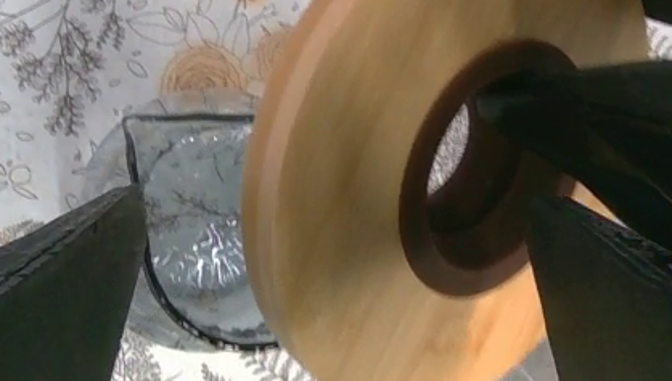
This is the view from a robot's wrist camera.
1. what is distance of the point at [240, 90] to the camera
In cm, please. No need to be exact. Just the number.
32
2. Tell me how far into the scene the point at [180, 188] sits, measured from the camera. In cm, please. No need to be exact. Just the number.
21
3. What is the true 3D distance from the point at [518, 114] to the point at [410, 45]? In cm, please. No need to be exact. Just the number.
4
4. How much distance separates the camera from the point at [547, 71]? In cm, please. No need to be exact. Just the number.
15
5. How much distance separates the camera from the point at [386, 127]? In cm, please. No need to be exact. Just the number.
13
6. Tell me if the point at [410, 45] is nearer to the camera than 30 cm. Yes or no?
yes
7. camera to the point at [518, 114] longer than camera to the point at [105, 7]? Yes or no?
no
